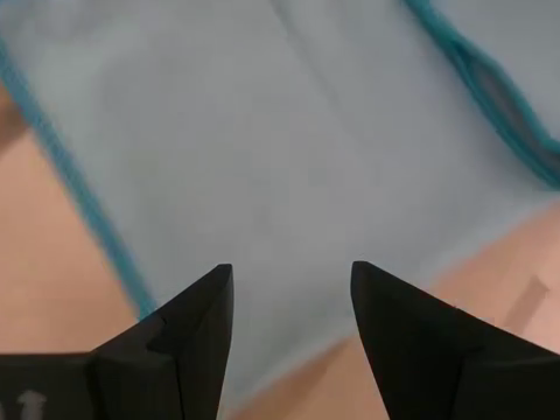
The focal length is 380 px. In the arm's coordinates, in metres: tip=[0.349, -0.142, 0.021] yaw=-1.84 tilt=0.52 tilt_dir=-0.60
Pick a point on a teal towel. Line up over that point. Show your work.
Teal towel: pixel (252, 152)
Going straight down, the gripper lands at: (270, 277)
Gap right in the picture ≈ -0.006 m
Gap up in the picture ≈ 0.046 m
Picture right, in the arm's axes = (cos(yaw), sin(yaw)) = (cos(-1.84), sin(-1.84)) = (-0.266, -0.964)
Picture up, in the arm's axes = (-sin(yaw), cos(yaw)) = (0.964, -0.266)
Move = gap right * picture right + gap up * picture up = -0.006 * (-0.266, -0.964) + 0.046 * (0.964, -0.266) = (0.046, -0.006) m
New position = tip + move = (0.349, -0.142) + (0.046, -0.006) = (0.395, -0.148) m
Distance to move = sqrt(0.046^2 + (-0.006)^2) = 0.046 m
Lined up before moving (within 0.02 m)? 0.046 >= 0.02, so no
